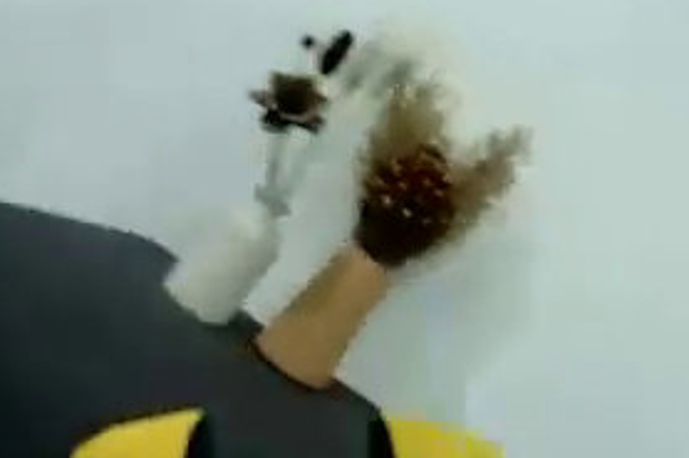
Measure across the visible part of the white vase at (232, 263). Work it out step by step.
True size ≈ 6.8 cm
Edge pixels: (207, 238), (256, 287)
Apparent size = sqrt((256 - 207)^2 + (287 - 238)^2) = 69 px
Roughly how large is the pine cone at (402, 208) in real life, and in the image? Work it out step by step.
True size ≈ 10.7 cm
Edge pixels: (356, 228), (453, 188)
Apparent size = sqrt((453 - 356)^2 + (228 - 188)^2) = 105 px
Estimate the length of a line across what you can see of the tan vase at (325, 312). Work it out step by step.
True size ≈ 7.1 cm
Edge pixels: (301, 290), (353, 339)
Apparent size = sqrt((353 - 301)^2 + (339 - 290)^2) = 71 px
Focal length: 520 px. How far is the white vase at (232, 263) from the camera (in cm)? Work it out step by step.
Distance = focal length * true size / apparent size = 520 * 6.8 / 69 = 51.2 cm
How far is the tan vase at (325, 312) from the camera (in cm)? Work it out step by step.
Distance = focal length * true size / apparent size = 520 * 7.1 / 71 = 52.0 cm
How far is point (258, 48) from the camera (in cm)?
72.6
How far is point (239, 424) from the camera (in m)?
0.300
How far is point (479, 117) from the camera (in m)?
0.663
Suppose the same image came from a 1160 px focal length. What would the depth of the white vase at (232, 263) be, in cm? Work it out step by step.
Distance = focal length * true size / apparent size = 1160 * 6.8 / 69 = 114.3 cm
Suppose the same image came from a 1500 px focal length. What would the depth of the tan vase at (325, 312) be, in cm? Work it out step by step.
Distance = focal length * true size / apparent size = 1500 * 7.1 / 71 = 150.0 cm
